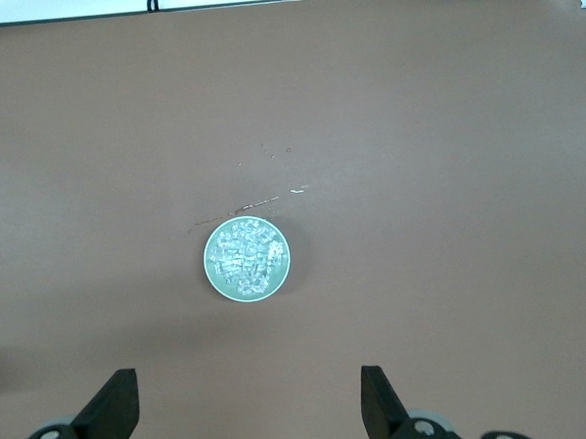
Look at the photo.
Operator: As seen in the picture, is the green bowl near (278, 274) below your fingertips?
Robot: no
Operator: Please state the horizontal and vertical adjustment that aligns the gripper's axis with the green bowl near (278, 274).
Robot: right by 0.020 metres, down by 0.052 metres
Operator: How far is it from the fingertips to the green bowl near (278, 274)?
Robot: 0.443 metres
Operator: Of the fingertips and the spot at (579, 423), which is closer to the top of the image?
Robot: the fingertips
